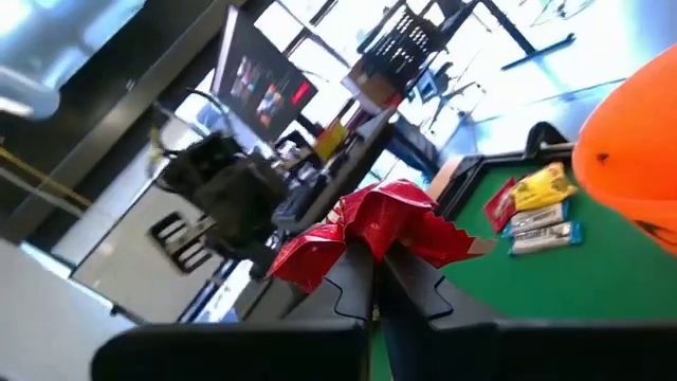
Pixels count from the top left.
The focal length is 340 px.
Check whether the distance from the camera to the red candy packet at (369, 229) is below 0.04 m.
no

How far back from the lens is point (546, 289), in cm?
38.0 cm

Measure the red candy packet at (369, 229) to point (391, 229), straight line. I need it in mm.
6 mm

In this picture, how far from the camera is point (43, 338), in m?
2.601 m

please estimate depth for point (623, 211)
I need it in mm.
228 mm

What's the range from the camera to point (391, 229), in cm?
9.8 cm

